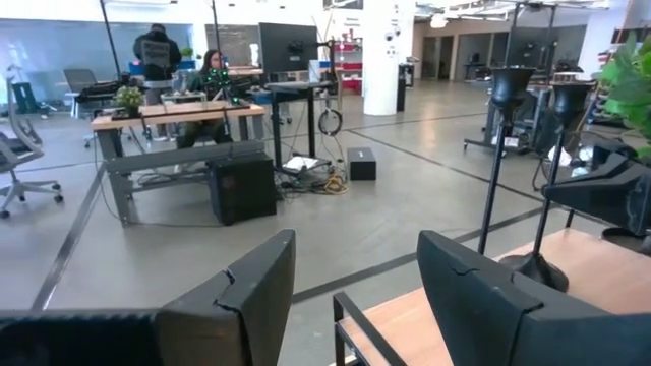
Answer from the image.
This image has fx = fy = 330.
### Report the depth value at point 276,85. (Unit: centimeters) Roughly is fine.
312

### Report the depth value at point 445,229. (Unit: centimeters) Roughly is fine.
244

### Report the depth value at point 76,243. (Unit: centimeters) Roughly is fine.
245

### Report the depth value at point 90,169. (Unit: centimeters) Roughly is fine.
392

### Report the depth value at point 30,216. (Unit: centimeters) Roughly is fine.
290

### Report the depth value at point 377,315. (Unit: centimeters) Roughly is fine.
33

